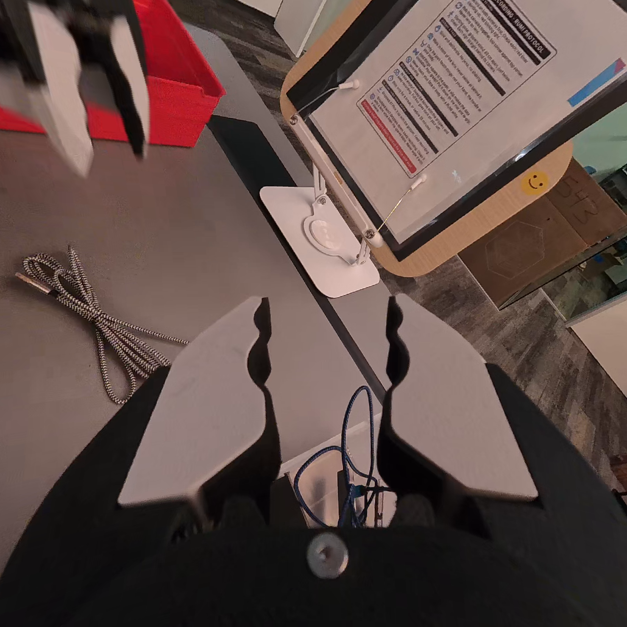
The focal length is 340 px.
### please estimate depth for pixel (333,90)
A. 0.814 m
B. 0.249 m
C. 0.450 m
C. 0.450 m

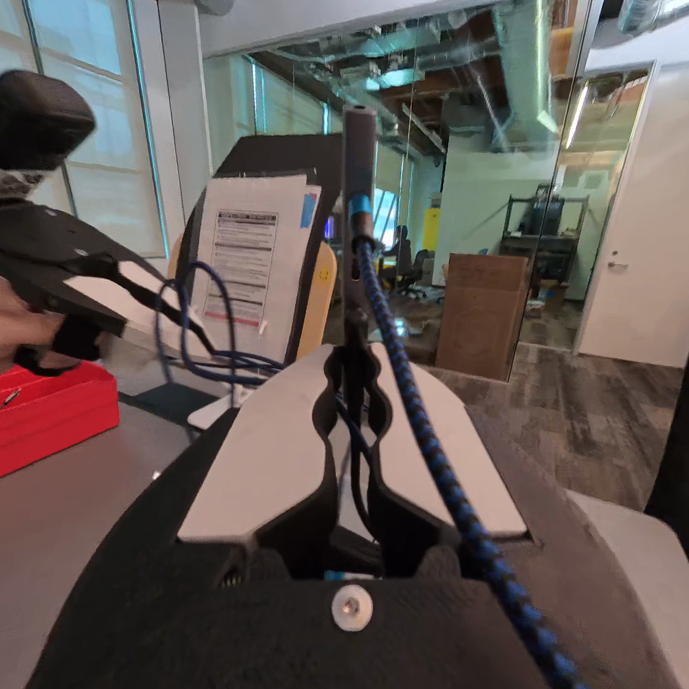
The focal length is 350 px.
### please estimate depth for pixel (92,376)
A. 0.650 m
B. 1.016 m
A. 0.650 m

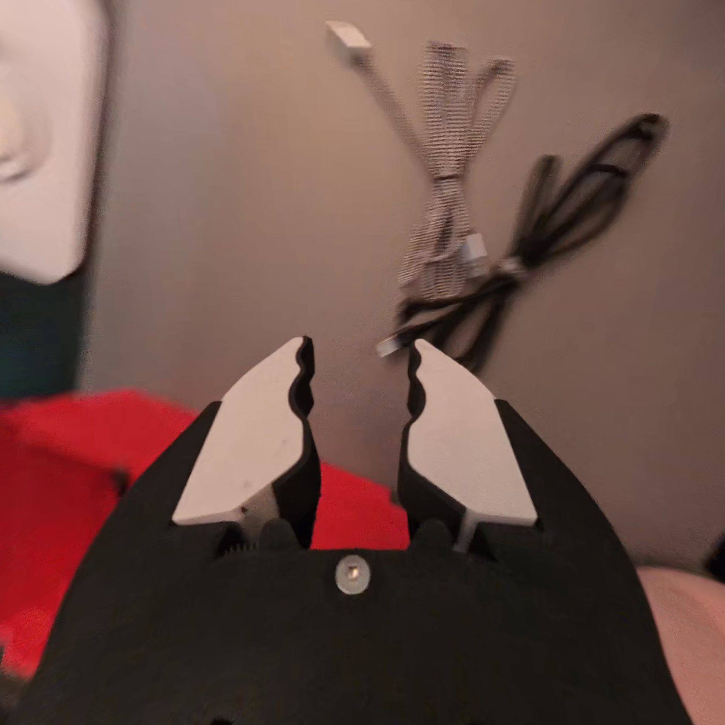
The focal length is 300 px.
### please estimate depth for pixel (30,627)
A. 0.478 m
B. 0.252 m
B. 0.252 m

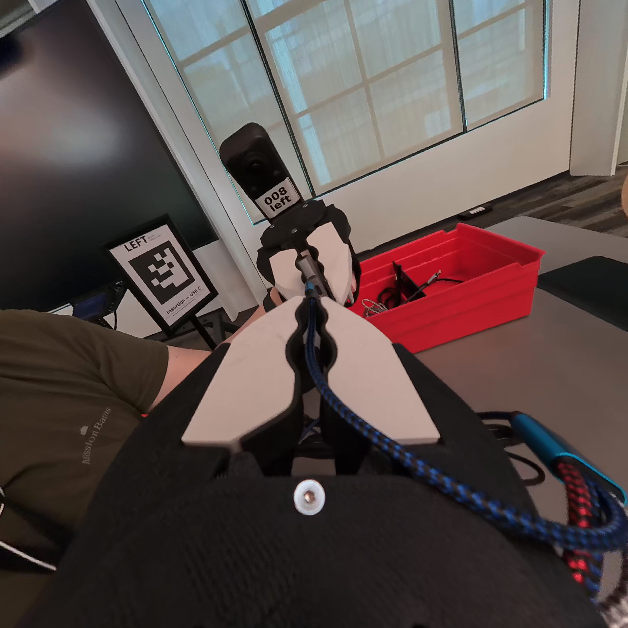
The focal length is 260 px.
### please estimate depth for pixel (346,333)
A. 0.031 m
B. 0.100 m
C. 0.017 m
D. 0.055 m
B. 0.100 m

